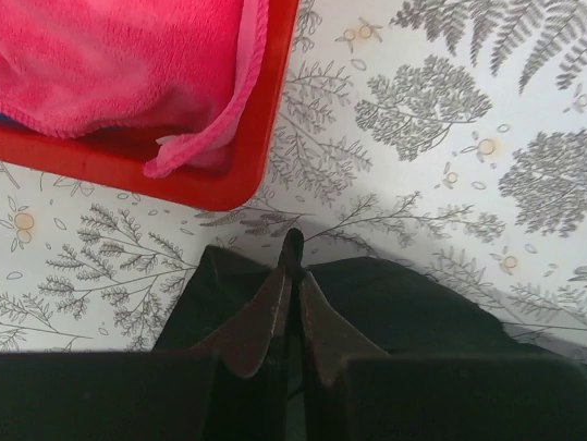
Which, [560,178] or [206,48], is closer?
[206,48]

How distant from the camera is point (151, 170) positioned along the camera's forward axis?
159mm

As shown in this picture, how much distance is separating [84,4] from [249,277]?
0.159 metres

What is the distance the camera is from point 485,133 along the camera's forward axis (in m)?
0.245

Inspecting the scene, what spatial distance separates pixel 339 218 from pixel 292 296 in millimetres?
143

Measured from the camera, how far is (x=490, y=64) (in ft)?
0.779

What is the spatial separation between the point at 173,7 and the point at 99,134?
76mm

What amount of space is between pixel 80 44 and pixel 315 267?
167 millimetres

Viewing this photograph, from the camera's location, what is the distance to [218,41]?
0.548 feet

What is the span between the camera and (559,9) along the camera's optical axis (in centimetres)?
23.0

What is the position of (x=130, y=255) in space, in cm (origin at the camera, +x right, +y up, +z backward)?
(-10.5, -2.2, -27.4)

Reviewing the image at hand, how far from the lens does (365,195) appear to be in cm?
25.6

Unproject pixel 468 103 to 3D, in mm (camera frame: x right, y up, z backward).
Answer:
(100, 66, -242)

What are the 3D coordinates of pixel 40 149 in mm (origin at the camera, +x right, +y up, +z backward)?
(-109, 31, -185)

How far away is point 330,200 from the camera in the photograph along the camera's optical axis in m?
0.258

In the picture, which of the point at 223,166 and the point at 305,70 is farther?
the point at 305,70

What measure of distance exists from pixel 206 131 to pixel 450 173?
6.14 inches

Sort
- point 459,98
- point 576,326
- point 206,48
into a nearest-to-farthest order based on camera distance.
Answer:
1. point 206,48
2. point 459,98
3. point 576,326

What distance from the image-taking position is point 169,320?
27.3 cm

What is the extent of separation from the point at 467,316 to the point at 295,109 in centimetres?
16.1

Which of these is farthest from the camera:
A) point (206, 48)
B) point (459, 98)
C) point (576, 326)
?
point (576, 326)

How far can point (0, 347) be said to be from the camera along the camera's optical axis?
0.294 meters

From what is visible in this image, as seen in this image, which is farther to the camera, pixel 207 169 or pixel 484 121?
pixel 484 121
